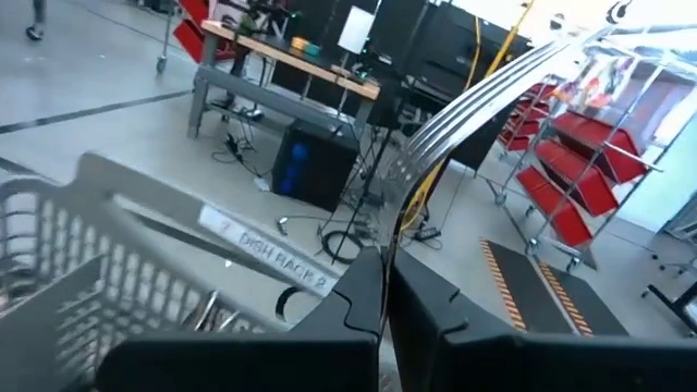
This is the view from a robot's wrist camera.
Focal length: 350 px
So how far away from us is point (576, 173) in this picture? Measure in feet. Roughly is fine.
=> 10 ft.
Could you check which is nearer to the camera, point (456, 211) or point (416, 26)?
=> Point (416, 26).
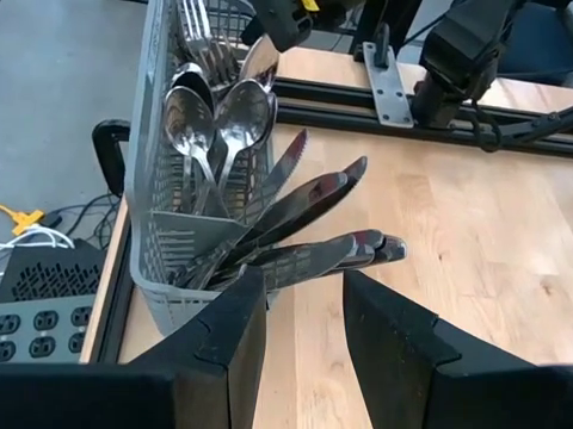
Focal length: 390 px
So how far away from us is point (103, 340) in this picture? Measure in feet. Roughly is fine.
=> 1 ft.
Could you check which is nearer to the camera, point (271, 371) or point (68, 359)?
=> Point (271, 371).
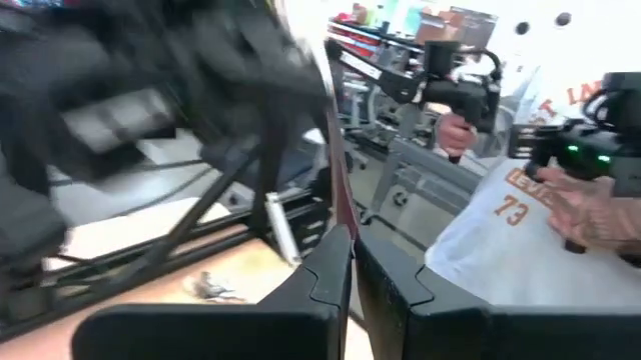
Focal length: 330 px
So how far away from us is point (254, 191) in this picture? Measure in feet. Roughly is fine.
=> 2 ft.
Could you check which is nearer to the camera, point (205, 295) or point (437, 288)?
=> Point (437, 288).
